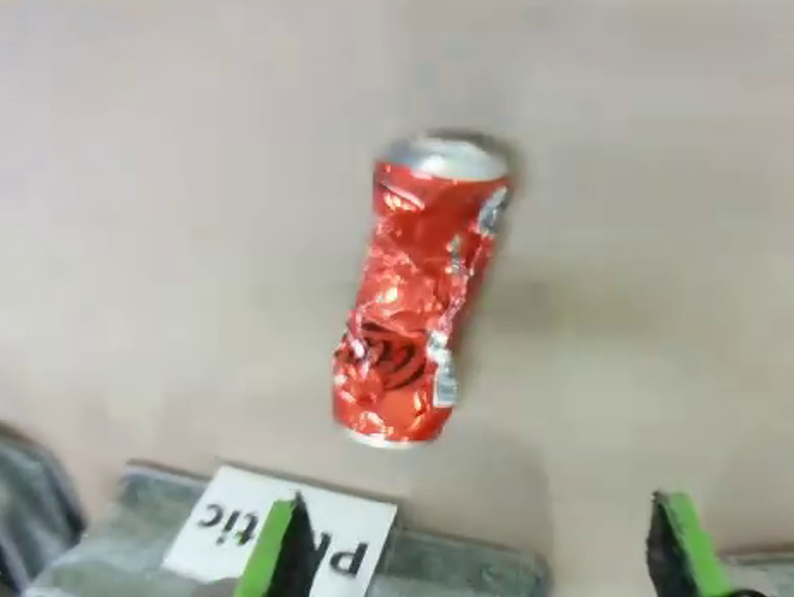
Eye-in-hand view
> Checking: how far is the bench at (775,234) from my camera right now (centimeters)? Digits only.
24.2
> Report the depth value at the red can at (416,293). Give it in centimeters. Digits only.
24.7
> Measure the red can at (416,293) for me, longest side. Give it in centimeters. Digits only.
13.0
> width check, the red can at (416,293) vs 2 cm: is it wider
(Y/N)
Y.
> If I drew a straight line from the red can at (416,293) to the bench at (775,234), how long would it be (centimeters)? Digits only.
15.6
